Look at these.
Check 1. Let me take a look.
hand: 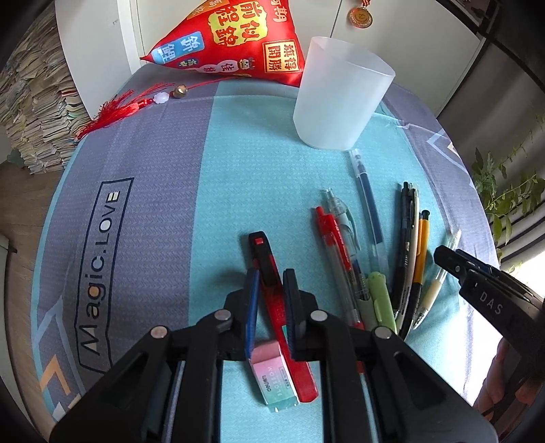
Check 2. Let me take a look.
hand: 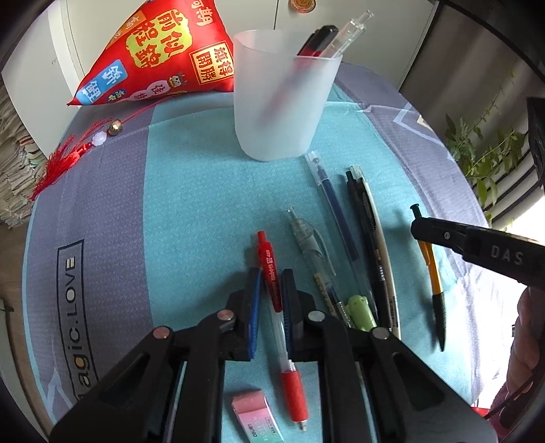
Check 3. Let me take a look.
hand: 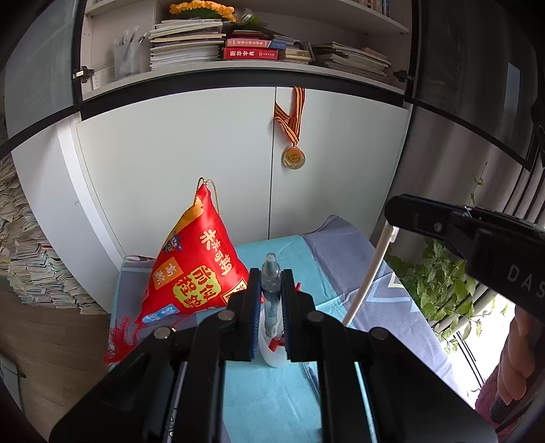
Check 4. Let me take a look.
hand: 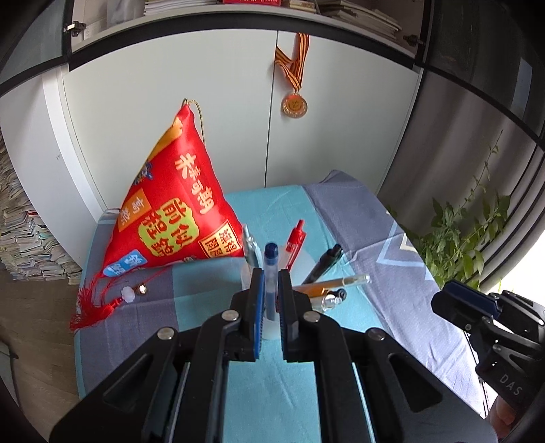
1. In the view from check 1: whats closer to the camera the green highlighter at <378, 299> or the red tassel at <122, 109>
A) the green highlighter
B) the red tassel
A
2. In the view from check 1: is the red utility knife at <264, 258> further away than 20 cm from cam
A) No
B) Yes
A
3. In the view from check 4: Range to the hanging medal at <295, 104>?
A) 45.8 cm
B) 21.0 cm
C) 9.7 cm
A
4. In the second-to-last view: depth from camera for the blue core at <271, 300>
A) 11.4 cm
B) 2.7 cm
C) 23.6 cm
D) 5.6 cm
A
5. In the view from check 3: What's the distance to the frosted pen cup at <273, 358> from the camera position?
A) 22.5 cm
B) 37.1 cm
A
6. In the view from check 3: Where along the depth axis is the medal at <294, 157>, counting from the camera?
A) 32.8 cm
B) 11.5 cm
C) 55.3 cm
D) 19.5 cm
C
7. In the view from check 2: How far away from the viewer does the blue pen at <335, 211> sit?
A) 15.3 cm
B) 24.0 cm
A
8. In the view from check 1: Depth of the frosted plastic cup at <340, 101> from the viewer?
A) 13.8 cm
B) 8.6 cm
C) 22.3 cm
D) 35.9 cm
A
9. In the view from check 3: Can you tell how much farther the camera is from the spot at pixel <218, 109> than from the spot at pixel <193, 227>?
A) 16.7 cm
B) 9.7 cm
A
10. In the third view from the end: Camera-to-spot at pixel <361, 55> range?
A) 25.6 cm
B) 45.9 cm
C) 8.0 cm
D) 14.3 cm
B
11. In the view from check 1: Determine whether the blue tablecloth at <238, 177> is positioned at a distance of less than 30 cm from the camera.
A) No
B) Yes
B
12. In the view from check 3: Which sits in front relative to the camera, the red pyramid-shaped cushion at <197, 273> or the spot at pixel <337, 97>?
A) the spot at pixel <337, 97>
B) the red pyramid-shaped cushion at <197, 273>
B
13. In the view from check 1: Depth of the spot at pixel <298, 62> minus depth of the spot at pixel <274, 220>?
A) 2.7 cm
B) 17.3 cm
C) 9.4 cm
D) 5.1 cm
D
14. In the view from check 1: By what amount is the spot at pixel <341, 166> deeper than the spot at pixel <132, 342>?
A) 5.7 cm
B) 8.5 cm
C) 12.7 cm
B
